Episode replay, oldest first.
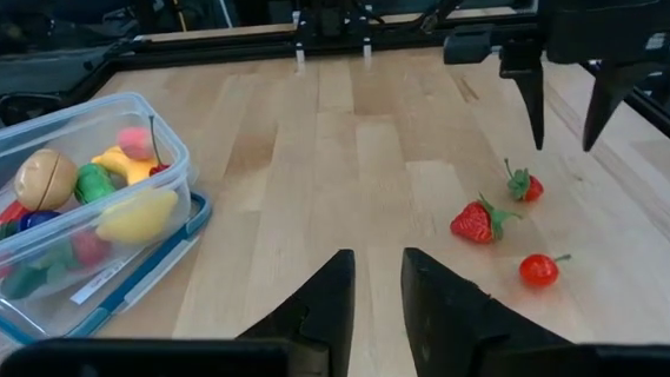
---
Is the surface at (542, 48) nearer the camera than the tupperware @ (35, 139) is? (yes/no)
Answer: Yes.
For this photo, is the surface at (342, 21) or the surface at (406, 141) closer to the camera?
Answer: surface at (406, 141)
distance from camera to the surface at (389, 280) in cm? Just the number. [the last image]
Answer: 28
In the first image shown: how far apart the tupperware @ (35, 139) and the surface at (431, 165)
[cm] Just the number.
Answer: 37
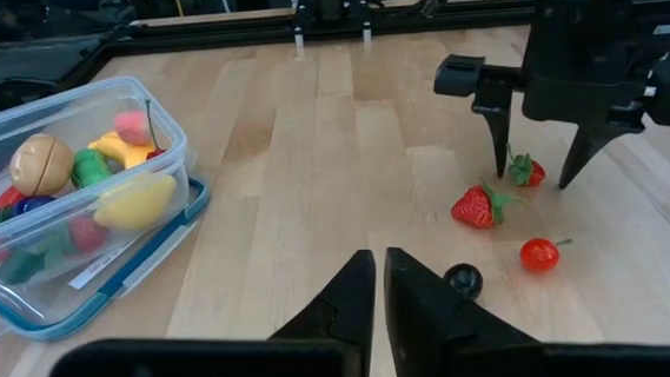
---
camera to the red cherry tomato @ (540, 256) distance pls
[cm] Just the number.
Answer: 25
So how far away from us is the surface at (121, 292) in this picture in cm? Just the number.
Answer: 27
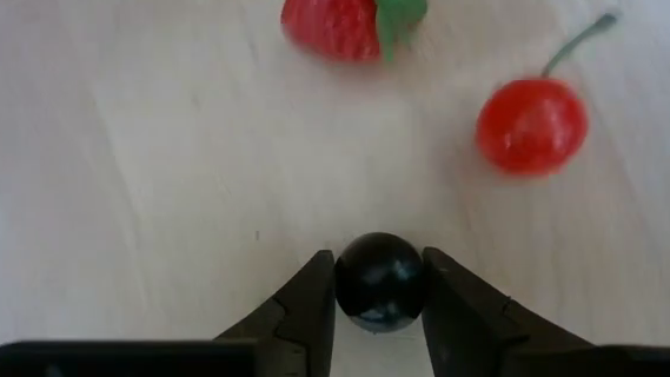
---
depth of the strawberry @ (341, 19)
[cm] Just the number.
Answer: 9
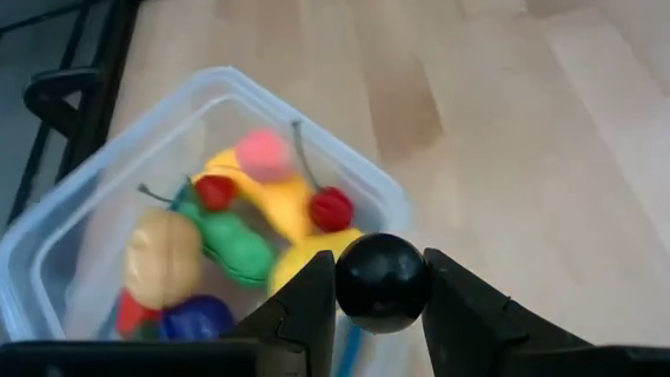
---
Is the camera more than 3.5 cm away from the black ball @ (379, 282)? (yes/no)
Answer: Yes.
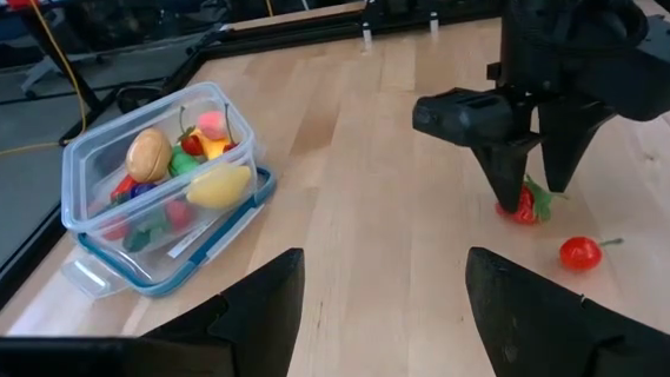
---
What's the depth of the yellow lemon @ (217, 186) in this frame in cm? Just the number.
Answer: 34
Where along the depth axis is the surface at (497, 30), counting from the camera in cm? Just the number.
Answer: 55
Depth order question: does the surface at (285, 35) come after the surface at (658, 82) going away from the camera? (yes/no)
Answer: Yes.
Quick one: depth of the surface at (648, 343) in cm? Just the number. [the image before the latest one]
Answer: 17
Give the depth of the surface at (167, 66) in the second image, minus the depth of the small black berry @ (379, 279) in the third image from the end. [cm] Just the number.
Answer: 49
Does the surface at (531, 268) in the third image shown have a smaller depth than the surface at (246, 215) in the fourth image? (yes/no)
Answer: Yes.
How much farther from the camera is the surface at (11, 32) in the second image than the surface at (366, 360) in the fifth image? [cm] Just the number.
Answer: 275
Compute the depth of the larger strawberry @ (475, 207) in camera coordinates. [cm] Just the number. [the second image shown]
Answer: 29
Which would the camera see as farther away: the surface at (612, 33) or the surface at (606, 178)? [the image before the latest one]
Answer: surface at (612, 33)
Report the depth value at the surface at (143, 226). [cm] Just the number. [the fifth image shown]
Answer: 33
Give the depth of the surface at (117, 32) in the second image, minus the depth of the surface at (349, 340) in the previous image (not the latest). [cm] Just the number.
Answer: 46
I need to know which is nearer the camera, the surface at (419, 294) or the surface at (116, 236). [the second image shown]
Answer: surface at (419, 294)
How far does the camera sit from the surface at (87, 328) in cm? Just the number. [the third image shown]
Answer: 12
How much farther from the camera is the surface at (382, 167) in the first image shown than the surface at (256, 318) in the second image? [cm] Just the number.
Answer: 13
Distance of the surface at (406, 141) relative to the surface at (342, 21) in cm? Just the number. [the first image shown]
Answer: 29
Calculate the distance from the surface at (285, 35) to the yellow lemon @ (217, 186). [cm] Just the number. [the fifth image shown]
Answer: 43
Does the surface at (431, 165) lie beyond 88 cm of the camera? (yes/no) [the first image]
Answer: No.
